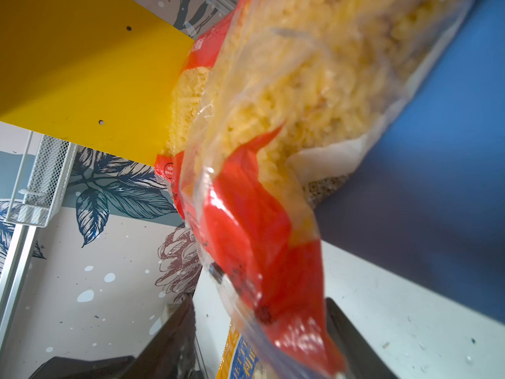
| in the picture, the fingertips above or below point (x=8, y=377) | above |
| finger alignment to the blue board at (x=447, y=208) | 5.9cm right, 5.3cm up |
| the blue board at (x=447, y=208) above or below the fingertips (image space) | above |
